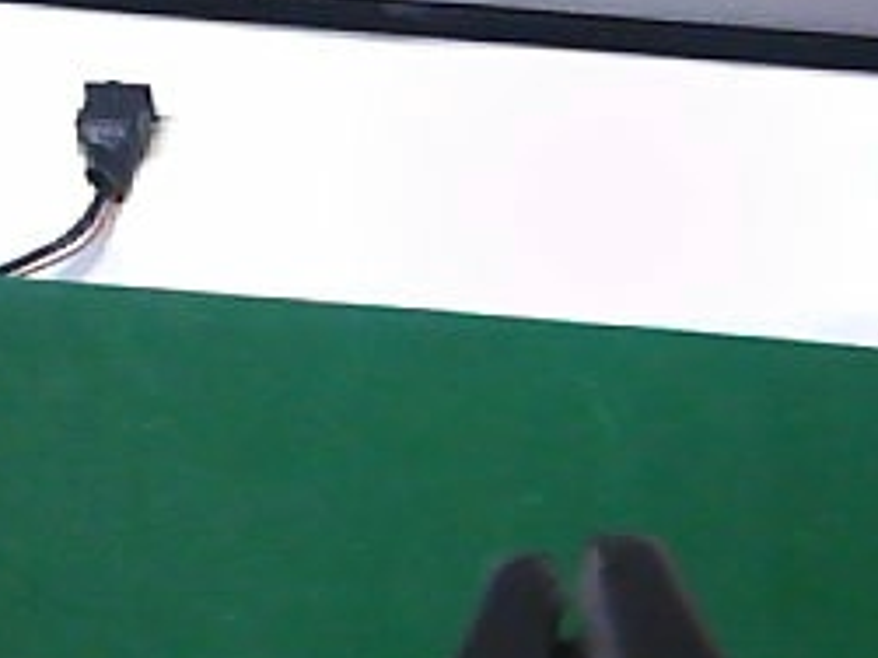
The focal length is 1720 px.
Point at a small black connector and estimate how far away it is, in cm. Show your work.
Location: (117, 124)
Opposite edges: (117, 82), (117, 201)
Span in the image = 201 - 82 = 119 px
Real span: about 3.8 cm
Depth = focal length * real span / span in the image = 1720 * 3.8 / 119 = 54.9 cm
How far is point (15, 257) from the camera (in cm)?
49.8
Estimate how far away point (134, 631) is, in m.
0.337
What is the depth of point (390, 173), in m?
0.522
